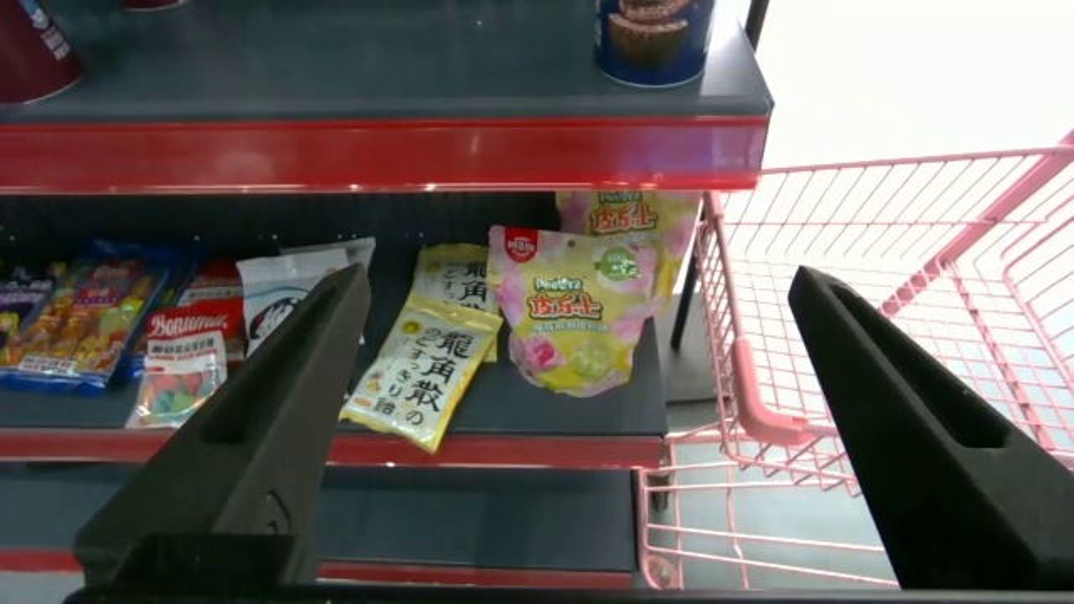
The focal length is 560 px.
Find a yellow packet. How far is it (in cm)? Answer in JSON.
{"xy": [411, 386], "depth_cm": 65.0}
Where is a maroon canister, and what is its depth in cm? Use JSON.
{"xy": [39, 61], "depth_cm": 31.8}
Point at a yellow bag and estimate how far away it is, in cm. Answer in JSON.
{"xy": [635, 215], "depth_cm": 65.2}
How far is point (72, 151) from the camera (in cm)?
31.9
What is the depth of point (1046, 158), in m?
0.589
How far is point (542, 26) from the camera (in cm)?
35.9
